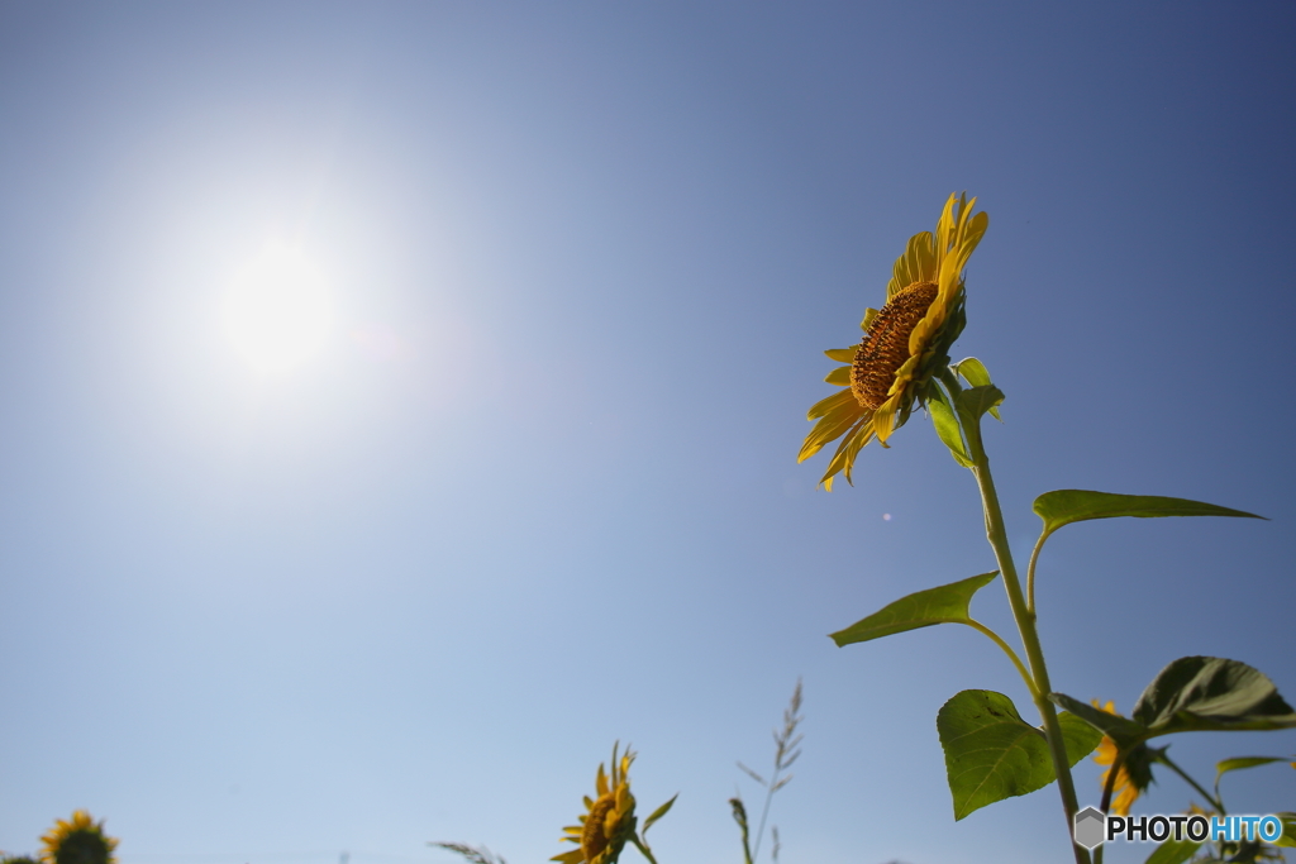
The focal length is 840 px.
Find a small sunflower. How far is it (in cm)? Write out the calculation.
Location: (899, 342)
Edges: (820, 482), (973, 200)
Apparent size = sqrt((973 - 820)^2 + (482 - 200)^2) = 321 px
True size: about 15.2 cm
Depth = focal length * true size / apparent size = 840 * 15.2 / 321 = 39.8 cm
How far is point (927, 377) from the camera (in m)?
0.345
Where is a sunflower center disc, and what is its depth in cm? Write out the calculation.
Location: (887, 343)
Edges: (858, 401), (920, 282)
Apparent size = sqrt((920 - 858)^2 + (401 - 282)^2) = 134 px
True size: about 6.4 cm
Depth = focal length * true size / apparent size = 840 * 6.4 / 134 = 40.1 cm
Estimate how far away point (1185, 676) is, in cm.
24.6
